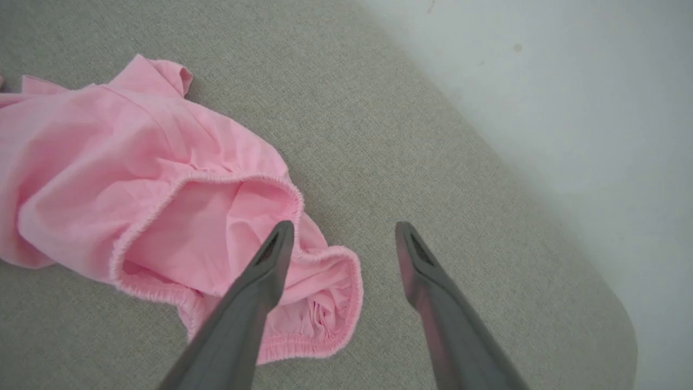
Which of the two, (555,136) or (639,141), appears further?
(555,136)

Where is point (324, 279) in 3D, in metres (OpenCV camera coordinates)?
(-0.013, 0.056, 0.176)

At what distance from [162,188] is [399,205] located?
7.33 inches

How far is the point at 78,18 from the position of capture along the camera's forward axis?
209mm

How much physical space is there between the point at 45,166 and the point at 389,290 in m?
0.245

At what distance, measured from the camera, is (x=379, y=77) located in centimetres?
29.7

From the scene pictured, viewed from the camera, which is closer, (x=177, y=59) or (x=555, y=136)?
(x=177, y=59)

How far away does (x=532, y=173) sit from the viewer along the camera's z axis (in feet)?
1.367

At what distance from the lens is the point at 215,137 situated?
181 mm

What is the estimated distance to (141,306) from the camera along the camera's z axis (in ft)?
0.587

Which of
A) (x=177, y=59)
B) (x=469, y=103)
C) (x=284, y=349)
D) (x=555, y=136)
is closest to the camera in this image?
(x=284, y=349)

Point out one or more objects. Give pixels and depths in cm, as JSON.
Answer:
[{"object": "garment", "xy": [136, 179], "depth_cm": 16.1}]

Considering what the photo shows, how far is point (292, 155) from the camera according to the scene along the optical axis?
0.229m

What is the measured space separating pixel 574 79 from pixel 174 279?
0.437 meters

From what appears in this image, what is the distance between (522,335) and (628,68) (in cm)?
29.2

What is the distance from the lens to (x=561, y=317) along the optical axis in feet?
0.916

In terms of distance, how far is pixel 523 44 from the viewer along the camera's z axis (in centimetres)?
31.5

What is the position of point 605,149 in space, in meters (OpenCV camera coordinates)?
(0.324, -0.056, 0.321)
